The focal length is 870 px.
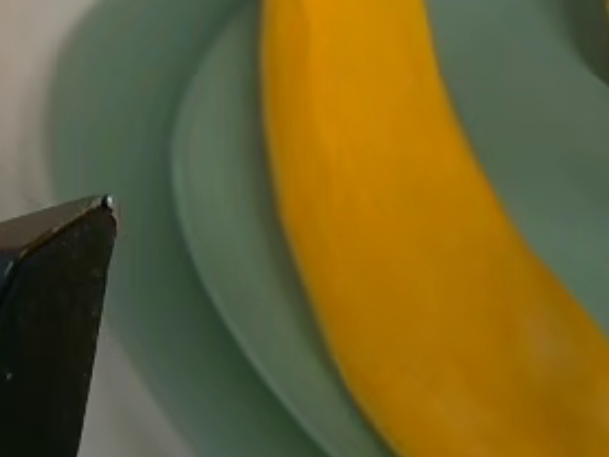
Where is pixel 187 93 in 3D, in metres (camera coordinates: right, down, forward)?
(-0.024, -0.028, 0.181)

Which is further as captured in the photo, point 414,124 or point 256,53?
point 256,53

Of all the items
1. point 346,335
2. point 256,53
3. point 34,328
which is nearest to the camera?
point 34,328

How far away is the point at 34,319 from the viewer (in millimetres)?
79

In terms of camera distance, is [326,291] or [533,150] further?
[533,150]

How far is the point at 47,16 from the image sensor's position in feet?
0.622

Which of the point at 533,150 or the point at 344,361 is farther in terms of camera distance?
the point at 533,150

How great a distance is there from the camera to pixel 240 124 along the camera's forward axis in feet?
0.589

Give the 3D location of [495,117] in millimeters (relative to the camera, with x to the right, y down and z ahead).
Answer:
(43, -25, 193)

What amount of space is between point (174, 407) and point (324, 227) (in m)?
0.041

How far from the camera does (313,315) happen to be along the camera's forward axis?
6.41 inches

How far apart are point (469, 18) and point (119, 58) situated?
0.083 meters

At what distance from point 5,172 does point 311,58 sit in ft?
0.210

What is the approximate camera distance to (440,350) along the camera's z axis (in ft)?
0.454

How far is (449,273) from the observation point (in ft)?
0.466

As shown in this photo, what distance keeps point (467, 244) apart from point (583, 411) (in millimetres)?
32

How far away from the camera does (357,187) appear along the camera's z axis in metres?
0.148

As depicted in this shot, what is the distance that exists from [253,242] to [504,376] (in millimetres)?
56

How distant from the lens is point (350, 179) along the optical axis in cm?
14.9

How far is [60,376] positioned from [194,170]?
9.2cm

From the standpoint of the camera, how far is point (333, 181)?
0.149m

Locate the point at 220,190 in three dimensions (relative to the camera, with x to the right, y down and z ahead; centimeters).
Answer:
(-1.6, -0.8, 17.2)

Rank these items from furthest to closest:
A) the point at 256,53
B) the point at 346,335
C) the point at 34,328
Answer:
the point at 256,53 → the point at 346,335 → the point at 34,328
